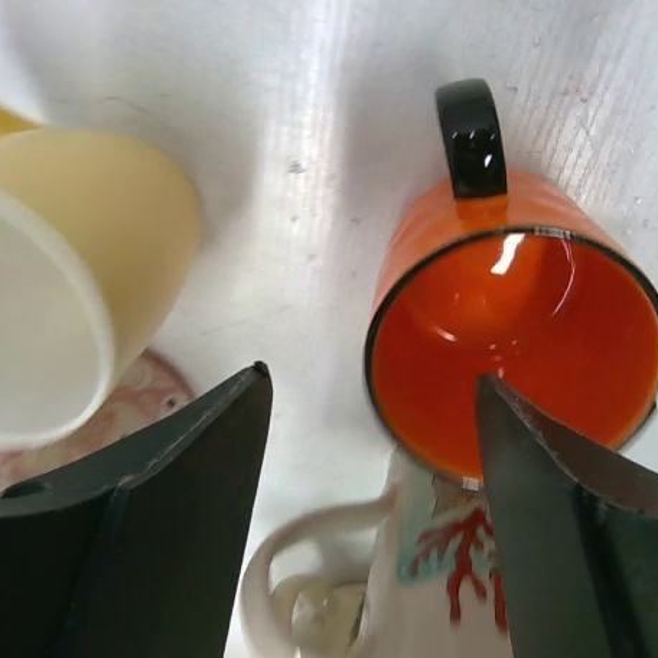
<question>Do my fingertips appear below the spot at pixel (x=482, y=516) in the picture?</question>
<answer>no</answer>
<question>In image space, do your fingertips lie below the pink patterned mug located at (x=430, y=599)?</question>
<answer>no</answer>
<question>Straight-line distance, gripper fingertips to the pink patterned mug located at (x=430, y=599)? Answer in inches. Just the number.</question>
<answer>3.4</answer>
